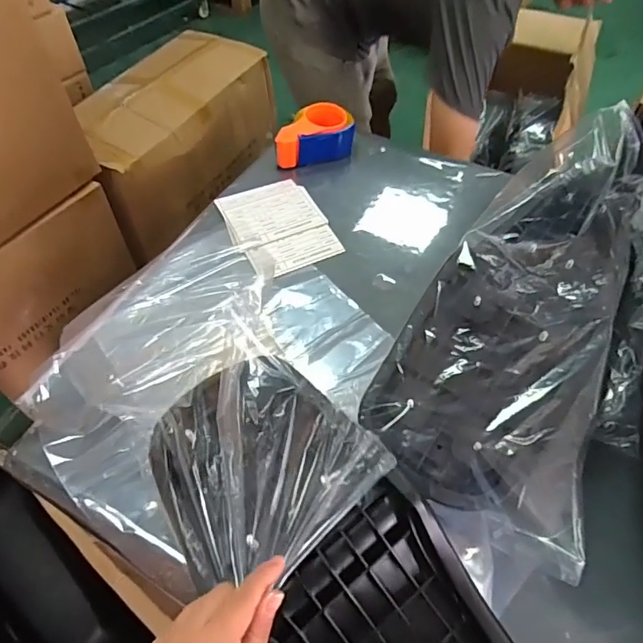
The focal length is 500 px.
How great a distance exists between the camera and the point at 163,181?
54.09 inches

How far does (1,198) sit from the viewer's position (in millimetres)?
1035

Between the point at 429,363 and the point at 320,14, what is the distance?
84.2cm

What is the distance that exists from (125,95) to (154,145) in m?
0.210

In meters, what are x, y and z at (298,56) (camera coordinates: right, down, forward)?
(-0.050, -0.581, 1.089)

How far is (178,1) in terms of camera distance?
7.883ft

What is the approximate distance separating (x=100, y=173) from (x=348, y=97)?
24.91 inches

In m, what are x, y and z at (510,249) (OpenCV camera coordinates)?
(0.231, -0.088, 0.607)

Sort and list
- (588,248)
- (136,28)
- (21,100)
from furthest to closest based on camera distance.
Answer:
(136,28) → (21,100) → (588,248)

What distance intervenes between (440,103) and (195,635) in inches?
37.74

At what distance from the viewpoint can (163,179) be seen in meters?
1.369

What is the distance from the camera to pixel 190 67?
143.1 centimetres

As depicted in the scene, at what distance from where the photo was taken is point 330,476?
0.435 meters

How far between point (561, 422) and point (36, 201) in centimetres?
112.4

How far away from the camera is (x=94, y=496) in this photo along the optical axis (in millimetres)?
541

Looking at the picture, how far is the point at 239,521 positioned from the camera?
0.434 metres

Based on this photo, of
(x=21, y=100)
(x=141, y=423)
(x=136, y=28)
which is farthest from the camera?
(x=136, y=28)

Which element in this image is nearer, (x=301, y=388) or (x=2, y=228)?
(x=301, y=388)

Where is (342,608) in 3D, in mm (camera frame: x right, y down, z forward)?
(18, 239, 414)

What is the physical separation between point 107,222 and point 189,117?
0.366 metres

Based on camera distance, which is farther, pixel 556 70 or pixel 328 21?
pixel 556 70

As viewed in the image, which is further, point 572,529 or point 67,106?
point 67,106

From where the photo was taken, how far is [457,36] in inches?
35.53
